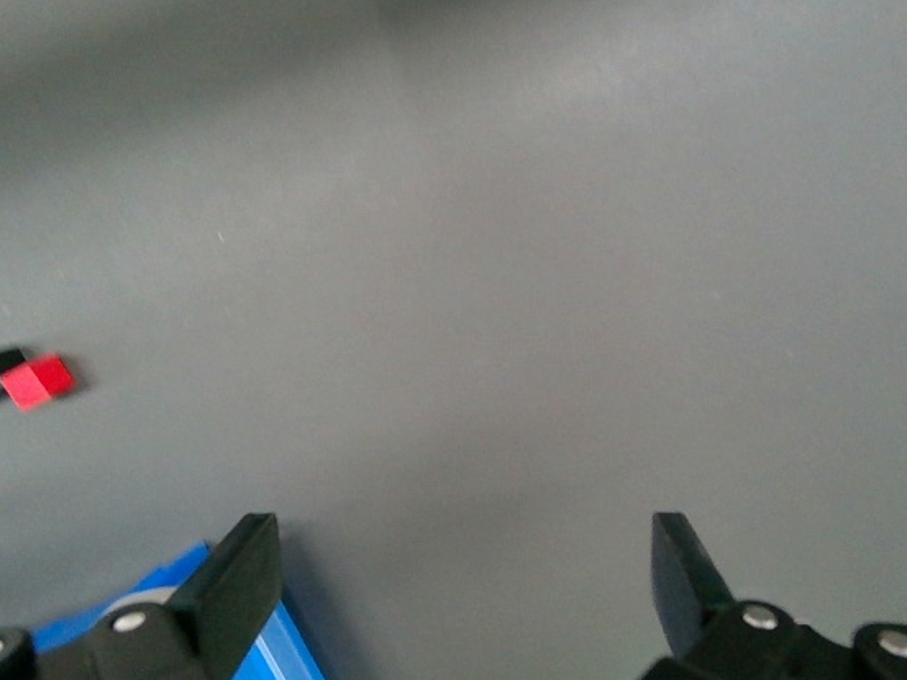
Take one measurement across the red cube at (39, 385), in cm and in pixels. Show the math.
True span ≈ 4.2 cm
Opposite edges: (28, 361), (47, 401)
Span in the image = √((47 − 28)² + (401 − 361)²) = 44 px
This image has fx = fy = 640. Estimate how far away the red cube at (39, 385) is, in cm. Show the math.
Distance = focal length × true span / span in the image = 640 × 4.2 / 44 = 61.1 cm
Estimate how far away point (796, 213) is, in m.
0.54
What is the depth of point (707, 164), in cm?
54.2
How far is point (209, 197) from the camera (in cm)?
57.9
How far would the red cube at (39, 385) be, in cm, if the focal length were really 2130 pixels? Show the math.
Distance = focal length × true span / span in the image = 2130 × 4.2 / 44 = 203.3 cm
